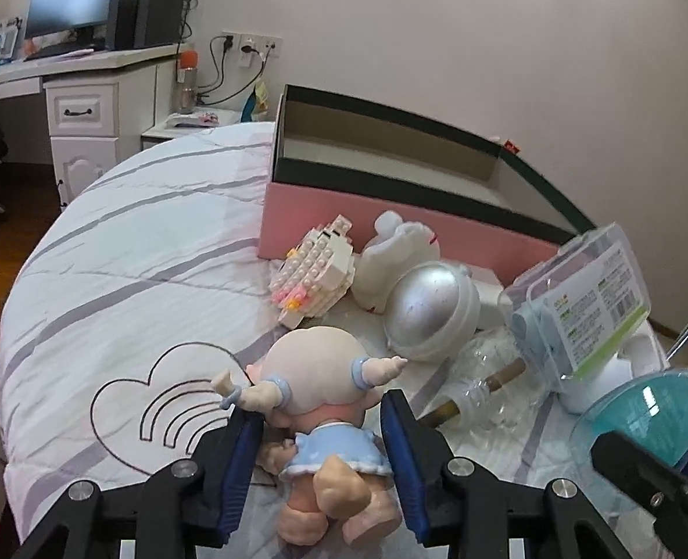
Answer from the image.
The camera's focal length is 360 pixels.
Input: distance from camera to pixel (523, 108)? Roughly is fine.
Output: The camera is 129cm from pixel (523, 108).
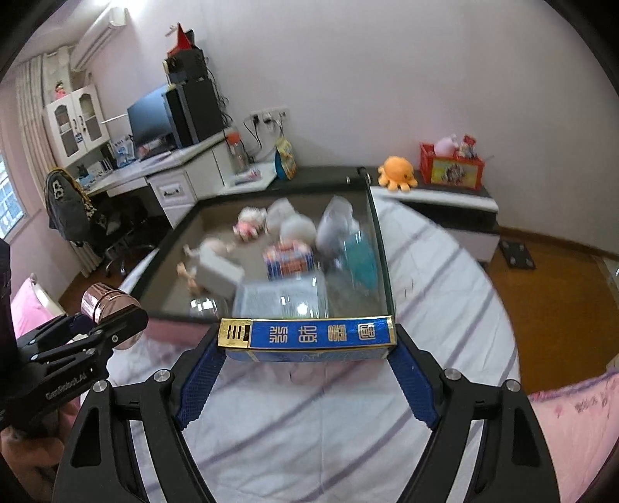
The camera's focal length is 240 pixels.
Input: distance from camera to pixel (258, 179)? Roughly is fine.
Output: The camera is 122cm from pixel (258, 179).
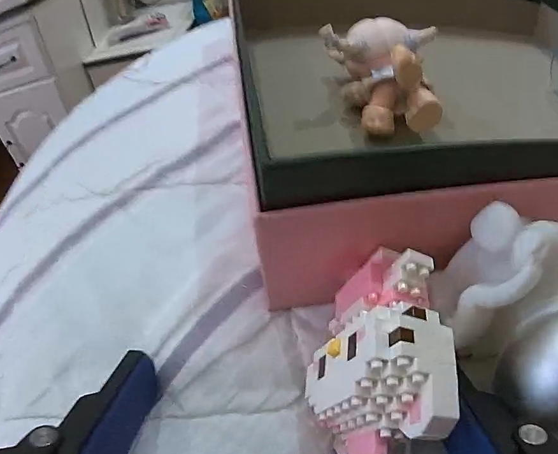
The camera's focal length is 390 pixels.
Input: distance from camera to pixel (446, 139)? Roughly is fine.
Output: The camera is 18cm from pixel (446, 139).
